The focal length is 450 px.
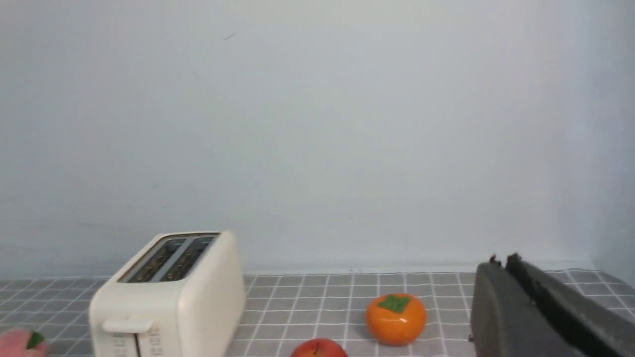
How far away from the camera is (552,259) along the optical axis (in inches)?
32.37

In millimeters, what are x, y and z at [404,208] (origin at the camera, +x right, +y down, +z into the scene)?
(142, 41, 823)

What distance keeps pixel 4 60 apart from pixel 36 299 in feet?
1.48

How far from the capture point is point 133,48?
0.78 meters

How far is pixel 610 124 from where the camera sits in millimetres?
733

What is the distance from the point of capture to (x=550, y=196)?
0.79m

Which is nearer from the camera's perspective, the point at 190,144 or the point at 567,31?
the point at 567,31

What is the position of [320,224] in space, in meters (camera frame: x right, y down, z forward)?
(-0.013, 0.072, 0.850)

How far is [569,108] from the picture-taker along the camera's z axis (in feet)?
2.41

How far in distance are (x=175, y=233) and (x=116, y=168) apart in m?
0.26

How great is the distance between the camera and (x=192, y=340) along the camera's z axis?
20.59 inches

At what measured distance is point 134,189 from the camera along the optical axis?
863mm

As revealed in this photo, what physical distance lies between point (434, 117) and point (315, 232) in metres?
0.30

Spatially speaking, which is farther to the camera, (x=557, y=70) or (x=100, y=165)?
(x=100, y=165)

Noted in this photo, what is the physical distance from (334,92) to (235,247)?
0.30 m

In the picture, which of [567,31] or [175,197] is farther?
[175,197]

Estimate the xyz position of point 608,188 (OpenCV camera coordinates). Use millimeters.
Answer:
(478, 3, 768)

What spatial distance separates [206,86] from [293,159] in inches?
7.77

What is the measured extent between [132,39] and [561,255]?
84.4 cm

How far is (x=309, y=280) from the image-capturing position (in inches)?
33.88

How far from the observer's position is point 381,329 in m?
0.64
